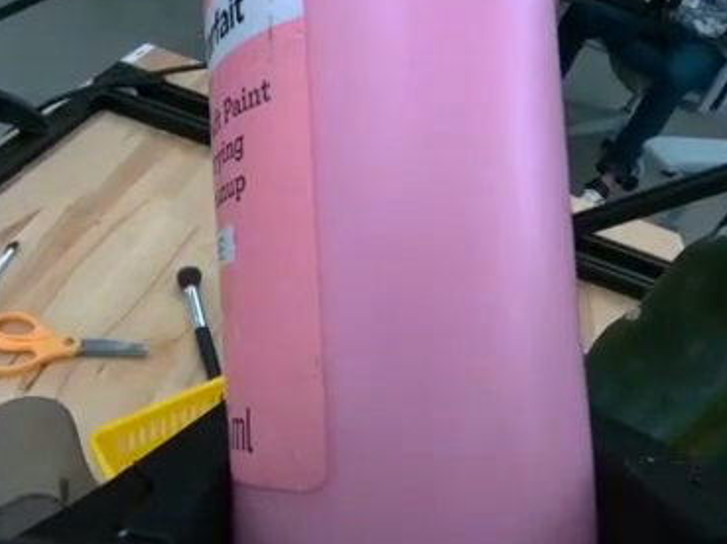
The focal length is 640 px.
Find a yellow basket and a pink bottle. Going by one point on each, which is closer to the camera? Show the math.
Yellow basket: at (134, 434), depth ≈ 38.2 cm
Pink bottle: at (410, 450), depth ≈ 6.8 cm
Depths: 6.8 < 38.2
Answer: pink bottle
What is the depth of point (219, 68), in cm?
8.1
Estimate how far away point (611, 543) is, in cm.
7.4
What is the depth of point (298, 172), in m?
0.072
